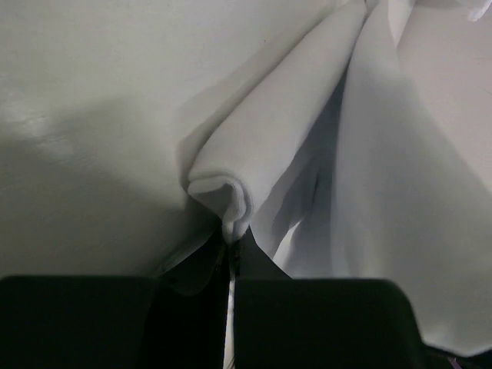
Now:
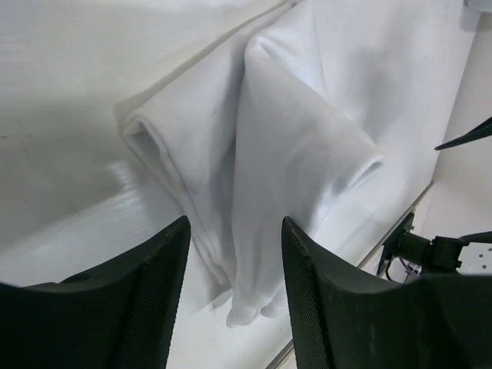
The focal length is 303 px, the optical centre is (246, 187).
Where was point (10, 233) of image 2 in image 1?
out of view
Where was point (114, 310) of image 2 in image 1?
on the gripper
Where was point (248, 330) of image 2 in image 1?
out of view
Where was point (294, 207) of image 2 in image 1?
moved
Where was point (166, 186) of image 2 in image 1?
moved
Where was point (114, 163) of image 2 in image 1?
moved
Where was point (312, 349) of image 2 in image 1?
on the gripper
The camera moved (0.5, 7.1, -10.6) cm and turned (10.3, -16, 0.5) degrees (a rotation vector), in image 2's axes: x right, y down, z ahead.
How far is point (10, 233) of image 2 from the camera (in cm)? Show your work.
In image 1: out of view, so can't triangulate
Depth ≈ 12.5 cm
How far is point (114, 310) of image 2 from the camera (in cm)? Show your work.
In image 1: it moves with the camera, so can't triangulate
Depth ≈ 6.4 cm
